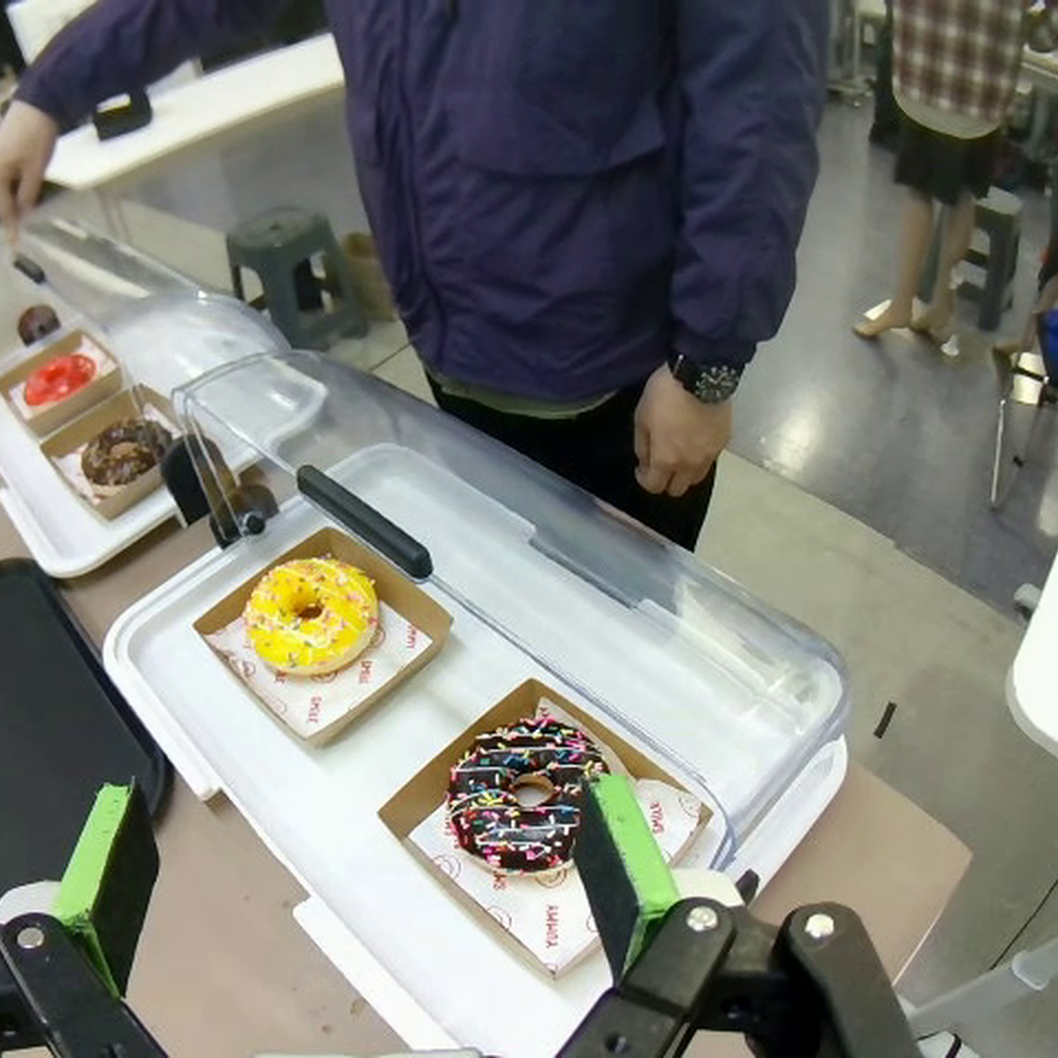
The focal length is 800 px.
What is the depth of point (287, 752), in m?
0.51
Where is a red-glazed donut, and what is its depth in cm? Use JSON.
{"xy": [58, 375], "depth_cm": 85.2}
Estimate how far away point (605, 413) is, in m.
0.75
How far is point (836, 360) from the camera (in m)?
2.06
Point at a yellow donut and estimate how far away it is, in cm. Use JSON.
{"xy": [314, 611], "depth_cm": 56.3}
